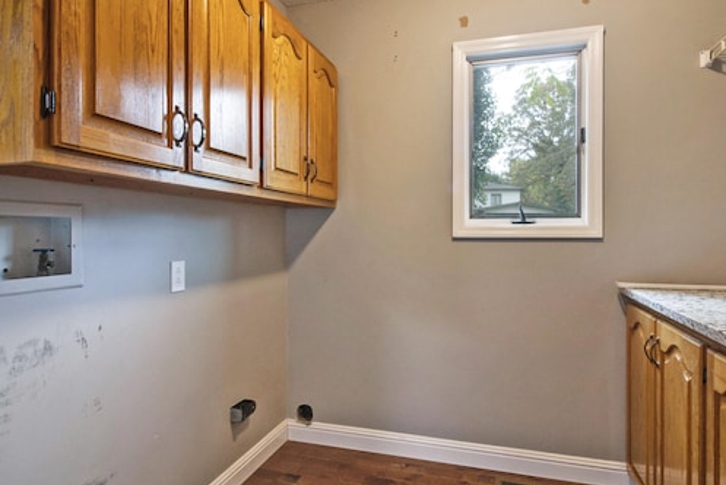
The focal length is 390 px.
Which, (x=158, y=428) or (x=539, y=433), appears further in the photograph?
(x=539, y=433)

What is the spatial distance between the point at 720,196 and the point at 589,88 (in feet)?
2.50

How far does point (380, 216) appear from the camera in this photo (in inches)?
84.8

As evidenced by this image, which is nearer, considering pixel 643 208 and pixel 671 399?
pixel 671 399

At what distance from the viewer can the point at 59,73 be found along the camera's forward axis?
2.80ft

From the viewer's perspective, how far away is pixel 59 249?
1190mm

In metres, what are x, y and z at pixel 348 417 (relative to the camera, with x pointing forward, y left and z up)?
(2.24, 0.08, -0.99)

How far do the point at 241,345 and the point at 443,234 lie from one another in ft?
3.82

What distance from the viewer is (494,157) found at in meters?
2.04

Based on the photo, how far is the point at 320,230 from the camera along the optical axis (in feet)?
7.43

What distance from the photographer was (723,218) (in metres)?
1.66

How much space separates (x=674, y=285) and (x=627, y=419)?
67 centimetres

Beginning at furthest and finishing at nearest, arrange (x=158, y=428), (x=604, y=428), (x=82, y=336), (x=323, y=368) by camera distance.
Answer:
(x=323, y=368), (x=604, y=428), (x=158, y=428), (x=82, y=336)

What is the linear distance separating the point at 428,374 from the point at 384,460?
1.67ft

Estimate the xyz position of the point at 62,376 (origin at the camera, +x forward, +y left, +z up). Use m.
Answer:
(1.19, 0.87, -0.39)

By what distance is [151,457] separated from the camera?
1475 mm

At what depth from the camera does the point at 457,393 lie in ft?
6.68

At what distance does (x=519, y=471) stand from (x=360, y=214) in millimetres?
1554

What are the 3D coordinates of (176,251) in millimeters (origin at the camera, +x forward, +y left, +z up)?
(1581, 730, -37)

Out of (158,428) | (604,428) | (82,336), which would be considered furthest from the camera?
(604,428)

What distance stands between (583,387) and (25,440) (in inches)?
83.5

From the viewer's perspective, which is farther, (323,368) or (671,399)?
(323,368)

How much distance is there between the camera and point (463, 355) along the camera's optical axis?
2022 mm
